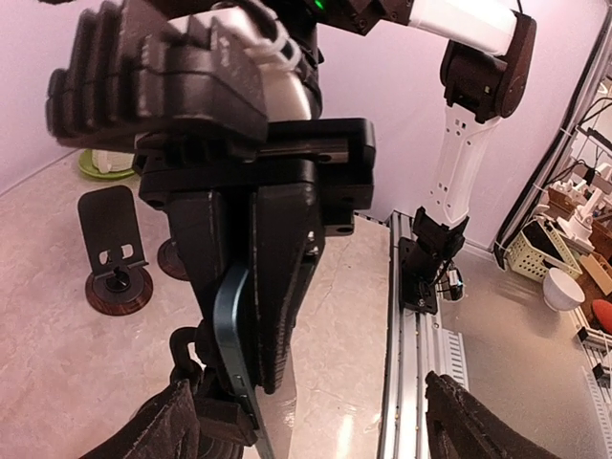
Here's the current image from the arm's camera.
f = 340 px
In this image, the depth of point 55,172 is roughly 536 mm.
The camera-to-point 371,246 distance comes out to 643 mm.
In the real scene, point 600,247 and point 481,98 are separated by 3723 mm, point to point.
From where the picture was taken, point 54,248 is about 402 mm away.
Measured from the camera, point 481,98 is 325 mm away.
